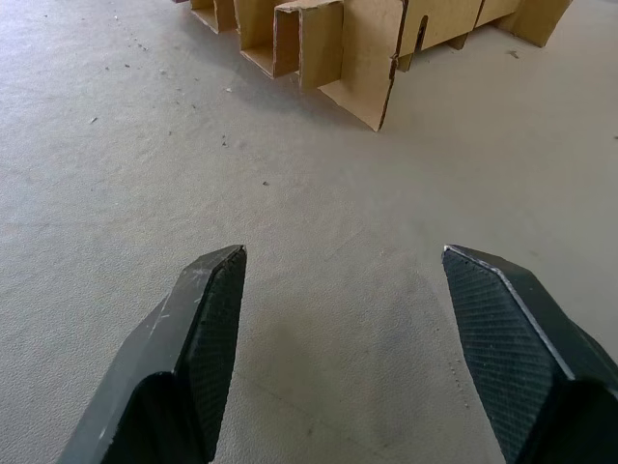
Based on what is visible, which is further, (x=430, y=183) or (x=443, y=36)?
(x=443, y=36)

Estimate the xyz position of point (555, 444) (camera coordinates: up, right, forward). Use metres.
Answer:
(-0.034, 0.040, 0.061)

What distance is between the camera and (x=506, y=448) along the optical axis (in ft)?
0.235

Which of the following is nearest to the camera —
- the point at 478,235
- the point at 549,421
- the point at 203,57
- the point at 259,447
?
the point at 549,421

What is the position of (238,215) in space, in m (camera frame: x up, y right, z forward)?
(0.006, -0.024, 0.128)

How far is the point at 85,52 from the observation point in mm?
188

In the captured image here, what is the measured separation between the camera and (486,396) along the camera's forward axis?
83 millimetres

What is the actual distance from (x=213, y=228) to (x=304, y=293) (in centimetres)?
3.7

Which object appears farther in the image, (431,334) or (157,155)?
(157,155)

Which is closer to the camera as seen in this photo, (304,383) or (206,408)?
(206,408)

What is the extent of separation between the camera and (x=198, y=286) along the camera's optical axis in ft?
0.258

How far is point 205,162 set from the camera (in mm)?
143

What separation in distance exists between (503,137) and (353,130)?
0.066 m

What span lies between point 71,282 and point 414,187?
116 millimetres

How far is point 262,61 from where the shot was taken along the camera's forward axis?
0.168 metres

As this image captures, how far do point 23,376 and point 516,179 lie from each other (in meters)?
0.169

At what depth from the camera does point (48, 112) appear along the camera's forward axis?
155mm

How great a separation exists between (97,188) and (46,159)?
2.7 cm

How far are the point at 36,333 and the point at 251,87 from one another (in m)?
0.132

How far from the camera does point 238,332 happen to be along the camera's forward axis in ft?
0.311

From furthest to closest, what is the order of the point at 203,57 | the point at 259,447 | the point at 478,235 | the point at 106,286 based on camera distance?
the point at 203,57, the point at 478,235, the point at 106,286, the point at 259,447

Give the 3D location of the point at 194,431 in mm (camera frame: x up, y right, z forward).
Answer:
(-35, -20, 66)

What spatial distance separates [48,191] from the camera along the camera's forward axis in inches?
5.00
